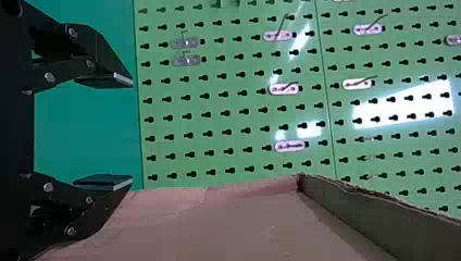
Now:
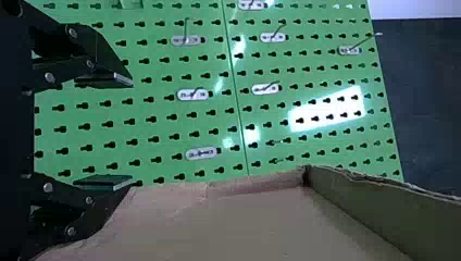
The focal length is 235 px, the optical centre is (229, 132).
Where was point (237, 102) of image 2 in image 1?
[327, 97]
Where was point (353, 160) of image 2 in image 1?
[457, 164]
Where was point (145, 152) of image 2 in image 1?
[236, 143]
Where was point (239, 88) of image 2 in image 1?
[330, 83]
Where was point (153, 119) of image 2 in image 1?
[246, 111]
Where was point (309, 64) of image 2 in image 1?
[408, 57]
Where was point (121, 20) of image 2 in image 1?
[219, 18]
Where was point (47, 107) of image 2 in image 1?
[158, 98]
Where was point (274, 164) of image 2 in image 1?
[363, 161]
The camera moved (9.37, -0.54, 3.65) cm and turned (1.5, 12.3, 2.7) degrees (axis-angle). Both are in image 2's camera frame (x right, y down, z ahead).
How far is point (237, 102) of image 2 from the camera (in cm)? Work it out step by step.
In image 1: (327, 97)
Lens distortion: small
Without the rotation = (327, 97) rotated by (-1.5, -12.3, -2.7) degrees = (270, 102)
Shift in x = 270 - 237 = 33 px
Pixels from centre = 270 - 229 = 41 px
Depth = (focal length * move right - pixels from centre * move ahead) / shift = (235 * 9.37 - 41 * 3.65) / 33 = (2201.95 - 149.65) / 33 = 2052.3 / 33 = 62.2 cm
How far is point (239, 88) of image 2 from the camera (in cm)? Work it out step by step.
In image 1: (330, 83)
Lens distortion: small
Without the rotation = (330, 83) rotated by (-1.5, -12.3, -2.7) degrees = (272, 89)
Shift in x = 272 - 239 = 33 px
Pixels from centre = 272 - 229 = 43 px
Depth = (focal length * move right - pixels from centre * move ahead) / shift = (235 * 9.37 - 43 * 3.65) / 33 = (2201.95 - 156.95) / 33 = 2045 / 33 = 62.0 cm
